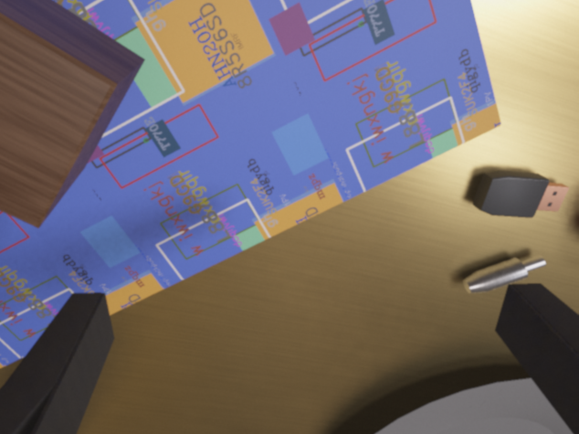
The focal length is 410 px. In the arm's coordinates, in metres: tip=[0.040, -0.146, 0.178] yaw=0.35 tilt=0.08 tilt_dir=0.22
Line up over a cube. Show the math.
Cube: pixel (12, 89)
Going straight down, the gripper lands at: (260, 161)
Offset right in the image: about -0.061 m
Offset up in the image: about 0.038 m
Image right, in the arm's axes = (cos(yaw), sin(yaw)) = (cos(0.35), sin(0.35)) = (0.939, 0.343)
Image up, in the arm's axes = (-sin(yaw), cos(yaw)) = (-0.343, 0.939)
Move = offset right * image right + offset up * image up = -0.061 * (0.939, 0.343) + 0.038 * (-0.343, 0.939) = (-0.070, 0.015) m
Goal = tip + move = (0.040, -0.146) + (-0.070, 0.015) = (-0.030, -0.131) m
Distance to move = sqrt((-0.070)^2 + 0.015^2) = 0.072 m
Lined up before moving (within 0.02 m)? 0.072 >= 0.02, so no
